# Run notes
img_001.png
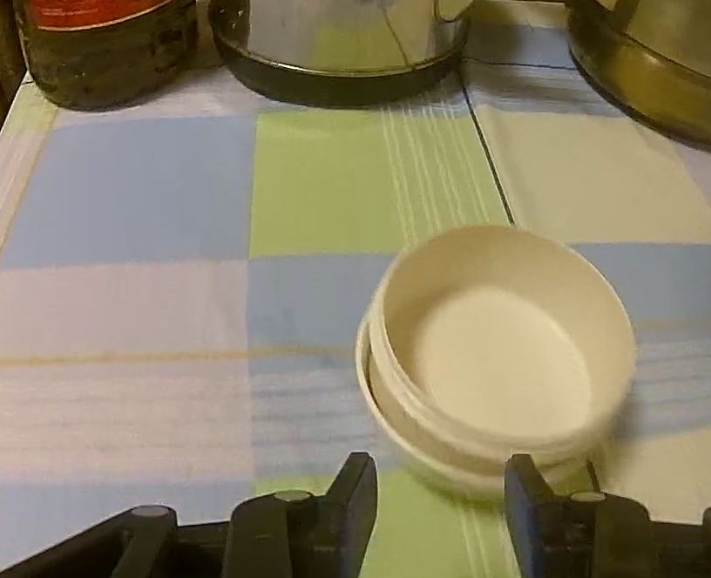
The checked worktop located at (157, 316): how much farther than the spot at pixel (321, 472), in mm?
~54 mm.
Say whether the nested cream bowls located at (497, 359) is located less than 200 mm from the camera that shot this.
No.
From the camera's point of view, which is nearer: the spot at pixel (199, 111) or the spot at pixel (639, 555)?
The spot at pixel (639, 555).
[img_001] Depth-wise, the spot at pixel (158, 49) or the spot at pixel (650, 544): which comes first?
The spot at pixel (650, 544).
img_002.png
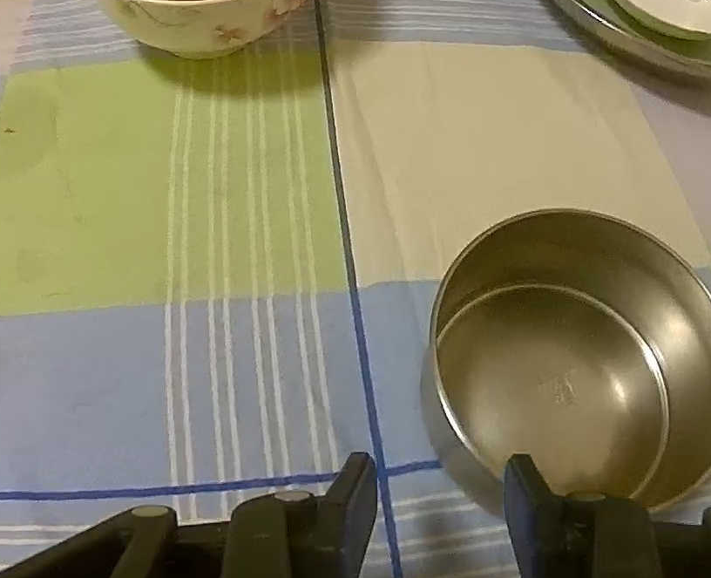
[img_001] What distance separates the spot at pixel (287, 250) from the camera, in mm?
~409 mm.
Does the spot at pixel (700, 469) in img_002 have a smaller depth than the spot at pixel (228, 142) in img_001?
Yes.
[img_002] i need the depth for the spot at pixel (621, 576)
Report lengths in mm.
~72 mm.
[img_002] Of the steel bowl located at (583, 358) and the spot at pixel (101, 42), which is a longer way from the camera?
The spot at pixel (101, 42).
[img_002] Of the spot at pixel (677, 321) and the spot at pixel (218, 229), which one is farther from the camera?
The spot at pixel (218, 229).
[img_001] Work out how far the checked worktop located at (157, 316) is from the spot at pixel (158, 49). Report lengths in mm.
~231 mm.
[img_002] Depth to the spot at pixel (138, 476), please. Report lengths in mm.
~221 mm.
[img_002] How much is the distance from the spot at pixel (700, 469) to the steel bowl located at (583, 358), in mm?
~70 mm.
